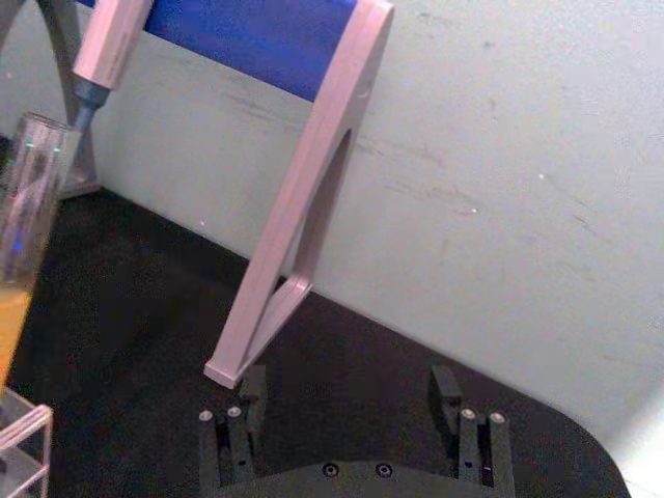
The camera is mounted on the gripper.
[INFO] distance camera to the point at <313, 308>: 17 inches.
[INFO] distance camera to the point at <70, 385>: 10 inches.
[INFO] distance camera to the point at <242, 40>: 11 inches.
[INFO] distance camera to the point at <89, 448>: 9 inches.
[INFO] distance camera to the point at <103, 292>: 13 inches.
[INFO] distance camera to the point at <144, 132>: 18 inches.
